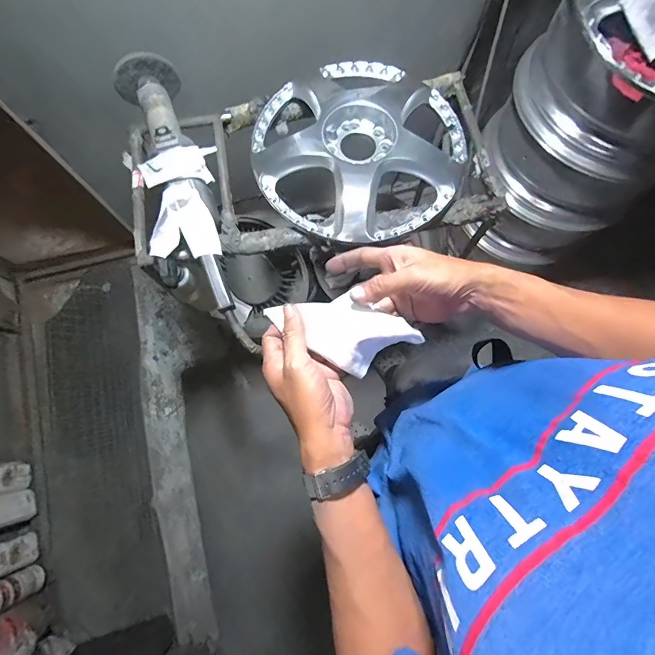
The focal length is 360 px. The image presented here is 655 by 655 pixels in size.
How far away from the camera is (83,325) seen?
4.521 ft

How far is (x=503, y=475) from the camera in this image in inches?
10.77

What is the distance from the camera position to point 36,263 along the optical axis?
54.55 inches

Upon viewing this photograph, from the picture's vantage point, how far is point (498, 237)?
3.799 feet

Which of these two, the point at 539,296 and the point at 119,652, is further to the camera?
the point at 119,652

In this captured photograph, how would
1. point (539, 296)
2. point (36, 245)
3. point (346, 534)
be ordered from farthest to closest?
1. point (36, 245)
2. point (539, 296)
3. point (346, 534)

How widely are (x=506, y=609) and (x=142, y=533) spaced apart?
1330mm

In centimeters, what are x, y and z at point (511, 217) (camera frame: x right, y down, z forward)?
(53.2, -31.9, 105.5)

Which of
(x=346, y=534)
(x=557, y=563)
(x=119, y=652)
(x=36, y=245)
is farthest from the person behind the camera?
(x=36, y=245)

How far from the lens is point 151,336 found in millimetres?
1361

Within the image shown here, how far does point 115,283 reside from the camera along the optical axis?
1.417m

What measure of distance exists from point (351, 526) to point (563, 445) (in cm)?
19.4

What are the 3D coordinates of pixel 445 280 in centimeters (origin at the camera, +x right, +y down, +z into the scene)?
(12.1, -4.8, 37.2)

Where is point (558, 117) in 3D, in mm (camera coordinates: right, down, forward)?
(512, -464, 804)

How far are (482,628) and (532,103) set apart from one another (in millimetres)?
1018

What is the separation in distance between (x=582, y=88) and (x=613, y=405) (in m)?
0.795

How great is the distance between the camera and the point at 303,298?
1.133 m

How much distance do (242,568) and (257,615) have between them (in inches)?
5.85

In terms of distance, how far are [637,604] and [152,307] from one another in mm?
1469

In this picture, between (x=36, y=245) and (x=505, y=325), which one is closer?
(x=505, y=325)

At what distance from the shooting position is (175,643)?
1075 millimetres

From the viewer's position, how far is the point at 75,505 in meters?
1.192
